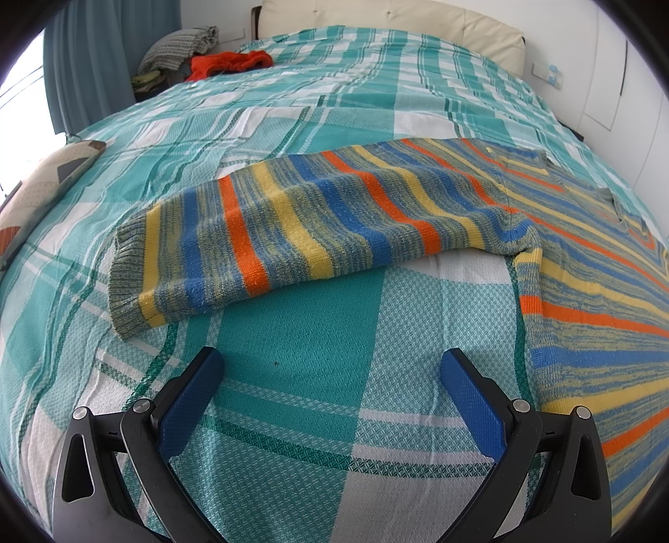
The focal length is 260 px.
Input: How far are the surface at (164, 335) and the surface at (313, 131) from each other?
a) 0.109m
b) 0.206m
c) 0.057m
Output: b) 0.206m
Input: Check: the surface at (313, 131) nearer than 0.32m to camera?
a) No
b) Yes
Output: b) Yes
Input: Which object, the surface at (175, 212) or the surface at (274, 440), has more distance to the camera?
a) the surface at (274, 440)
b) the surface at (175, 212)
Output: b) the surface at (175, 212)
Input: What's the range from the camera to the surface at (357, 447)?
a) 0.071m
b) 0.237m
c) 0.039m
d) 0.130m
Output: a) 0.071m
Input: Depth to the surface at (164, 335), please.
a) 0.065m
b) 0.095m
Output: b) 0.095m
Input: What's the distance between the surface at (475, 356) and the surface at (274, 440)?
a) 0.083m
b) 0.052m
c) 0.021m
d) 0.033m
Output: a) 0.083m
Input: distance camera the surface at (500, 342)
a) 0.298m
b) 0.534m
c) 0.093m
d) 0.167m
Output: c) 0.093m
